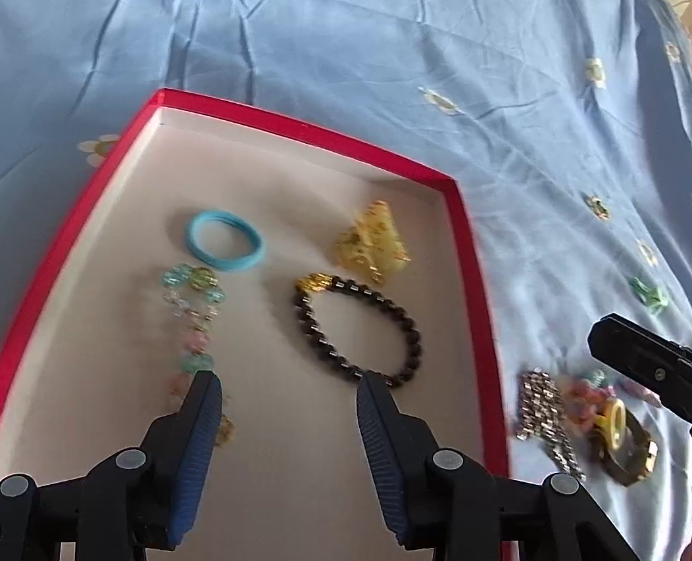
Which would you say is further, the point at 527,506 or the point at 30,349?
the point at 30,349

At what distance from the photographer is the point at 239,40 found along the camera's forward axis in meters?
0.317

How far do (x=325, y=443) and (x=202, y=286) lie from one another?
0.299 ft

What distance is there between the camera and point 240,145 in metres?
0.247

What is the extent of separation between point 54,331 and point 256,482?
0.351 feet

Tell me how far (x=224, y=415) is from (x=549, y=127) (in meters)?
0.506

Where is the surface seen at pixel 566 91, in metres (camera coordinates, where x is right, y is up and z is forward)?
(0.326, 0.265, 0.475)

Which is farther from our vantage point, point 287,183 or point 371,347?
point 287,183

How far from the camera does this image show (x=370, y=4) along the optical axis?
0.370 m

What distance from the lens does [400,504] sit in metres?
0.072

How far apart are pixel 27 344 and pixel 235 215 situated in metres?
0.129

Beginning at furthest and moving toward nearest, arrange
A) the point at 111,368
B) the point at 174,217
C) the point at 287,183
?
the point at 287,183
the point at 174,217
the point at 111,368

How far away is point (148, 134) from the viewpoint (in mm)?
216

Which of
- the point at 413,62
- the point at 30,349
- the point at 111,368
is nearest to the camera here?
the point at 30,349

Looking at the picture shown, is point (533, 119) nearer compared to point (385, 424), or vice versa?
point (385, 424)

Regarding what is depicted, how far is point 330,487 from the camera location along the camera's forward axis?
0.154 m

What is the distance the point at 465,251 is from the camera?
24.6cm

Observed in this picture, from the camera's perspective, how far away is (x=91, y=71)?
256 mm

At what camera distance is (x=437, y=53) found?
399 mm

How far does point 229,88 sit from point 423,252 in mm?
190

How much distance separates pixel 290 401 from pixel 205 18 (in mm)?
348

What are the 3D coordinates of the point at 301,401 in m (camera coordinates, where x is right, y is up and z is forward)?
(-0.019, -0.053, 0.172)

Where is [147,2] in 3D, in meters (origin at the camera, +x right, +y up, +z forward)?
(-0.174, 0.263, 0.279)
